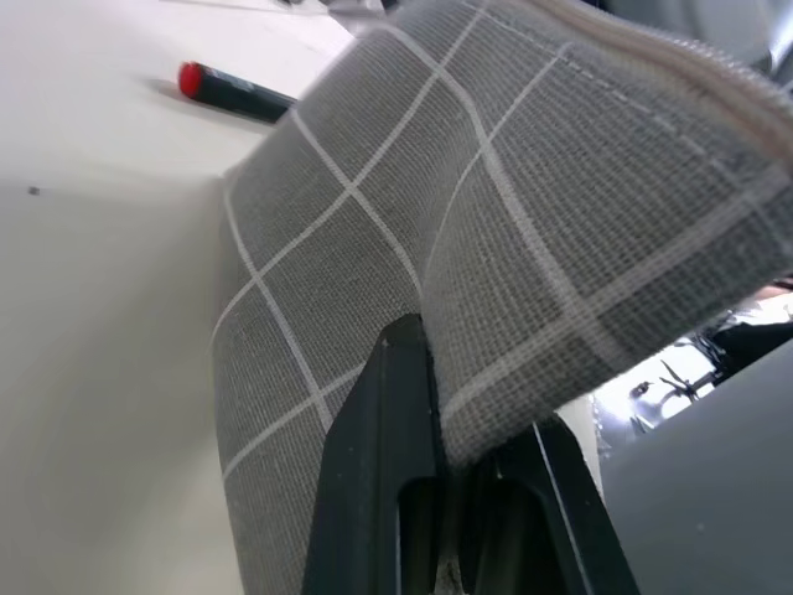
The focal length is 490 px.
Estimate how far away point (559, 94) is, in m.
0.076
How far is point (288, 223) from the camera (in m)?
0.136
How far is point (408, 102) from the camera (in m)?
0.121
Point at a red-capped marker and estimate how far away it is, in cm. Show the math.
Pixel: (237, 89)
Endpoints: (228, 109), (239, 79)
Apparent size = sqrt((239 - 228)**2 + (109 - 79)**2) = 32 px
Actual size ~ 1.9 cm
Distance from the camera = focal length * actual size / apparent size = 490 * 1.9 / 32 = 29.1 cm
